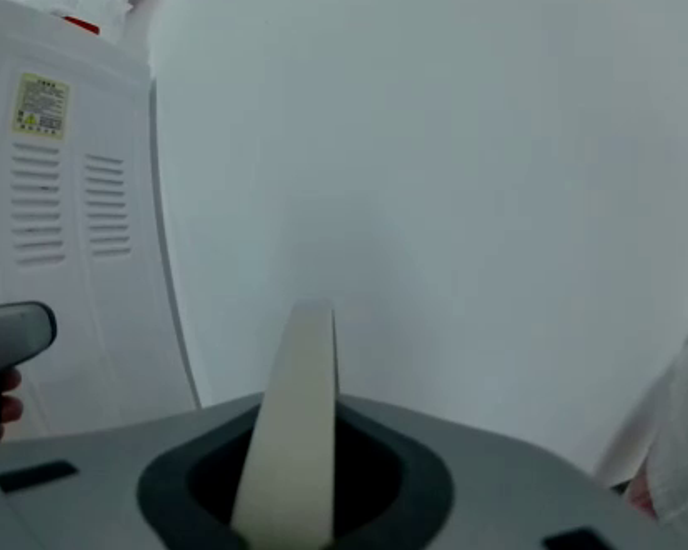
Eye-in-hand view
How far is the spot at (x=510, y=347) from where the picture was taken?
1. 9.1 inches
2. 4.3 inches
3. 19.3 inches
1
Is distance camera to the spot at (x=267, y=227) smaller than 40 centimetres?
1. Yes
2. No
1
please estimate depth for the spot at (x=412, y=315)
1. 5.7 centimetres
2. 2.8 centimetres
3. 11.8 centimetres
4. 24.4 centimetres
4
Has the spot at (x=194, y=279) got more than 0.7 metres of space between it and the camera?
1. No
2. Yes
1
